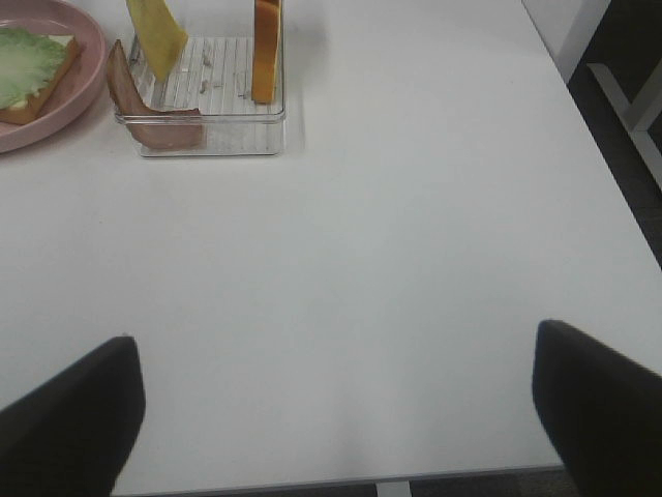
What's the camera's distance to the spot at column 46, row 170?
42.9 cm
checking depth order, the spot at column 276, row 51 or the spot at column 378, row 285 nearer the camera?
The spot at column 378, row 285
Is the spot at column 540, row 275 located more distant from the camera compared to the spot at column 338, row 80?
No
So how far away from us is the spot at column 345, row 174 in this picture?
44.2 cm
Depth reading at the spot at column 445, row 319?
36.7 cm
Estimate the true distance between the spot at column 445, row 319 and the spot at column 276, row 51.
26.0 cm
